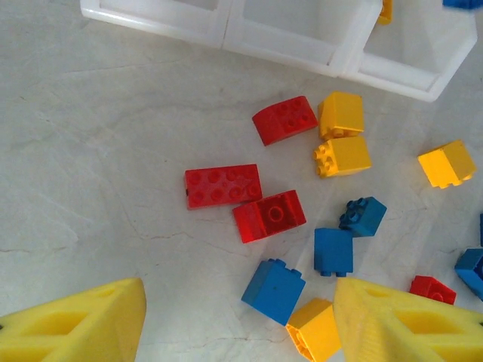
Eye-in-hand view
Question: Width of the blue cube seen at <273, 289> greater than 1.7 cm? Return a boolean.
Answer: True

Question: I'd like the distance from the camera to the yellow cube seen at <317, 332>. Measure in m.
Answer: That's 0.232 m.

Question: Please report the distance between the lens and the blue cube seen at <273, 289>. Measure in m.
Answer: About 0.230 m from the camera.

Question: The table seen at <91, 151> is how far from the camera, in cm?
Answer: The depth is 24.9 cm.

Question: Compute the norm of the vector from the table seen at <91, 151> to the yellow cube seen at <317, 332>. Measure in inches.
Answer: About 9.3 in, straight-line.

